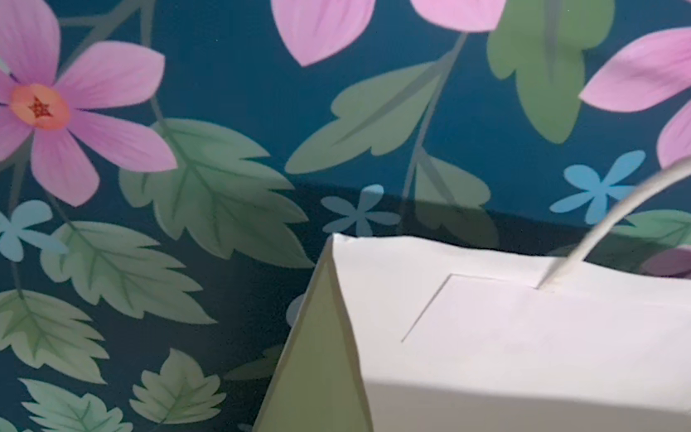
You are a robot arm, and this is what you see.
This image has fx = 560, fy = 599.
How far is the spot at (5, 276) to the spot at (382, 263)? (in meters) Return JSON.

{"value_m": 0.144}

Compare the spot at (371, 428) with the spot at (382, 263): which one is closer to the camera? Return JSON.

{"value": "spot at (371, 428)"}

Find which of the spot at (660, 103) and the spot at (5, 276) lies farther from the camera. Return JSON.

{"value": "spot at (5, 276)"}

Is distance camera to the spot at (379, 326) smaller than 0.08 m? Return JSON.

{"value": false}

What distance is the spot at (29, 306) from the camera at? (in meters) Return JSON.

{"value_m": 0.221}

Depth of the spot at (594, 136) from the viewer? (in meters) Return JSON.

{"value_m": 0.174}

